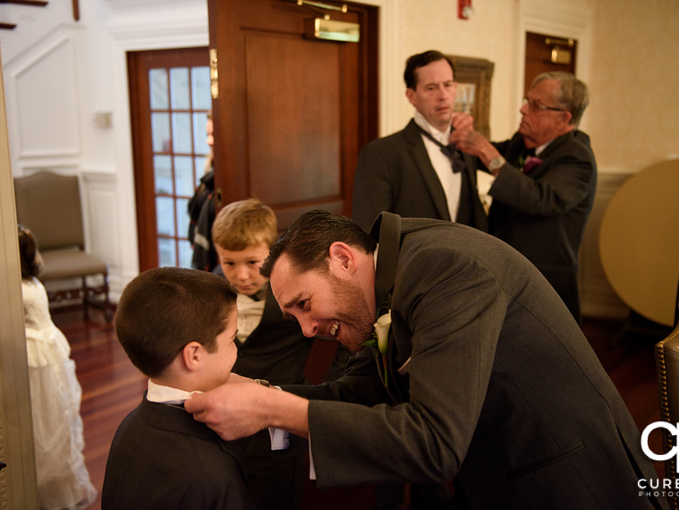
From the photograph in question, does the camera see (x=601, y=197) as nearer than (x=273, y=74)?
No

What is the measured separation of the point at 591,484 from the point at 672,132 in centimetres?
455

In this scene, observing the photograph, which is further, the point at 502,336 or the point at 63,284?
the point at 63,284

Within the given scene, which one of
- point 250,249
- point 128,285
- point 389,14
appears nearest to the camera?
point 128,285

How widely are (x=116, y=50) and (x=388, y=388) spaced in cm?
489

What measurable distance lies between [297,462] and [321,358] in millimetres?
1462

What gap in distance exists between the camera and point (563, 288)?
9.84 feet

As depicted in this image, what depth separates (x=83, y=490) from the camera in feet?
8.90

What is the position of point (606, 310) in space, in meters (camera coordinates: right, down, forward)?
(2.29, 0.47, 5.35)

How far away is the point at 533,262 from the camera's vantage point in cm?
303

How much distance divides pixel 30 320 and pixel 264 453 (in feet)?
4.56

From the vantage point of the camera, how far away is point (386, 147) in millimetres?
2876

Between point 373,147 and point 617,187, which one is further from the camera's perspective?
point 617,187

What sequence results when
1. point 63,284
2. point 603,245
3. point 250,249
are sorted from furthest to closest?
point 63,284 → point 603,245 → point 250,249

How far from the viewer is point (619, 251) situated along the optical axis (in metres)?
4.70

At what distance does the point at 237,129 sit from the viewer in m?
3.04

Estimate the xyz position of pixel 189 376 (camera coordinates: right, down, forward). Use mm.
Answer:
(-305, 247, 1278)

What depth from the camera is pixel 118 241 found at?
5718 mm

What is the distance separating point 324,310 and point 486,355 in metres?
0.38

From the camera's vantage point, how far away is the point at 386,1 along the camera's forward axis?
361 cm

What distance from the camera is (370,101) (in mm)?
3751

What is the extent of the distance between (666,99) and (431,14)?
2.33 metres

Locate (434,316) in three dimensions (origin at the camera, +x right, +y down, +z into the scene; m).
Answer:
(0.17, 0.11, 1.15)
